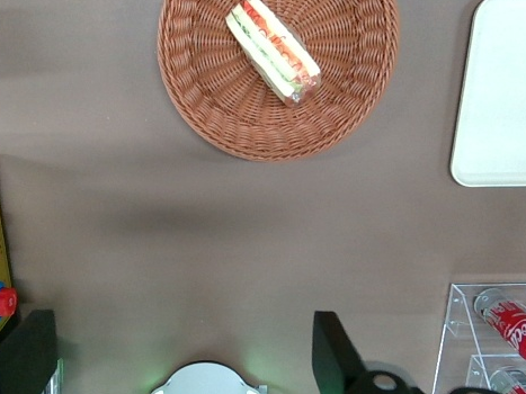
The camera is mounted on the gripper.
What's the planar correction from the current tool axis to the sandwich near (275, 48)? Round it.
right: 0.08 m, up: 0.14 m
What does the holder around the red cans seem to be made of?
It seems to be made of clear plastic.
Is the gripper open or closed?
Open
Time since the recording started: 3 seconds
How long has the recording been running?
3 seconds
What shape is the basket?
Round
